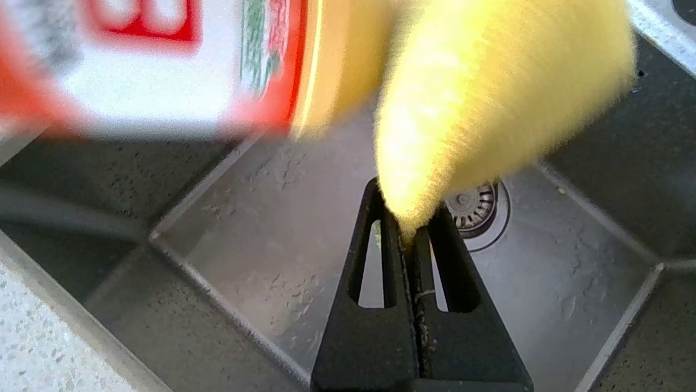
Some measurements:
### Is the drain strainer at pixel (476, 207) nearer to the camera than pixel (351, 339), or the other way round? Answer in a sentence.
In the comparison between pixel (351, 339) and the drain strainer at pixel (476, 207), the closer to the camera is pixel (351, 339).

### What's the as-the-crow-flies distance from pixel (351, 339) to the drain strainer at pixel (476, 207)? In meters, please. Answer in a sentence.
A string stretched from pixel (351, 339) to the drain strainer at pixel (476, 207) would measure 0.445 m.

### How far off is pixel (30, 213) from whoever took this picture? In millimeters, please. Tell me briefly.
In camera coordinates, pixel (30, 213) has a depth of 277 mm.

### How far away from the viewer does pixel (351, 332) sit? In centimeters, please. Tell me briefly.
Pixel (351, 332) sits 7.7 cm from the camera.

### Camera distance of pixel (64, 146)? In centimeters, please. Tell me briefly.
The distance between the lens and pixel (64, 146) is 28.2 cm.

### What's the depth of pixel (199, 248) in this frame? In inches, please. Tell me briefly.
In camera coordinates, pixel (199, 248) has a depth of 17.3 in.

